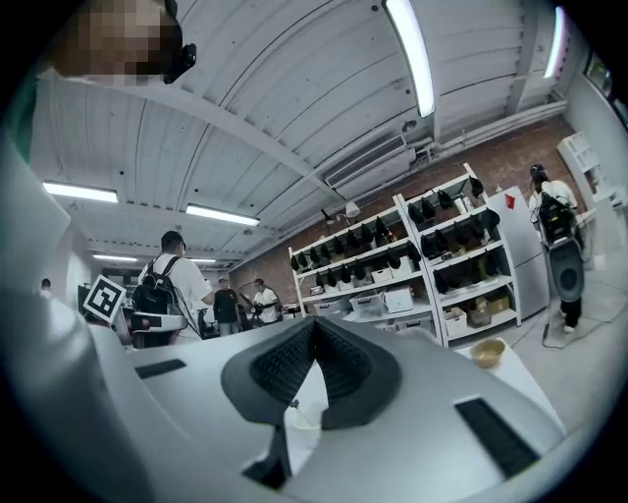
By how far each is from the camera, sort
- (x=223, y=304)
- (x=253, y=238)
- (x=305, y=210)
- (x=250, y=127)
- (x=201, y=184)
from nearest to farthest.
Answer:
(x=250, y=127) → (x=201, y=184) → (x=223, y=304) → (x=305, y=210) → (x=253, y=238)

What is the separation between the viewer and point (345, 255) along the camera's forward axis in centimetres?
239.3

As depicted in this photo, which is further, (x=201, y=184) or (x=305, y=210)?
(x=305, y=210)

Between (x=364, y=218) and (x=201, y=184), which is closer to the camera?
(x=201, y=184)

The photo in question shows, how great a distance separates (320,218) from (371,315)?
7.718 ft

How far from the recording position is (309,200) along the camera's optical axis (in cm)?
326.5

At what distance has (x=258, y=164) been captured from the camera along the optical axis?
2.01 meters

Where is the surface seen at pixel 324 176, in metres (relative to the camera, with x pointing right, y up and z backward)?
(0.197, 1.292, -2.553)

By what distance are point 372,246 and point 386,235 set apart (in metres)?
0.30

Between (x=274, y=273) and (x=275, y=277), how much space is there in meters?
0.12

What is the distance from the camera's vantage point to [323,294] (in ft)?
8.40

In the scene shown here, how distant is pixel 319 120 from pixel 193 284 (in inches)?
85.90

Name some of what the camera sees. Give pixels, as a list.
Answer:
- cup (305, 420)

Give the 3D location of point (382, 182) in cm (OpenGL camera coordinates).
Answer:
(128.7, 122.1, -251.6)

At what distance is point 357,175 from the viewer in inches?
90.76

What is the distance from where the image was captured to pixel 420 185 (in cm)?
221.0

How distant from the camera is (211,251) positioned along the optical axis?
4.45 meters

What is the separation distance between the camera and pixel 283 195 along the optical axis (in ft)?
8.92
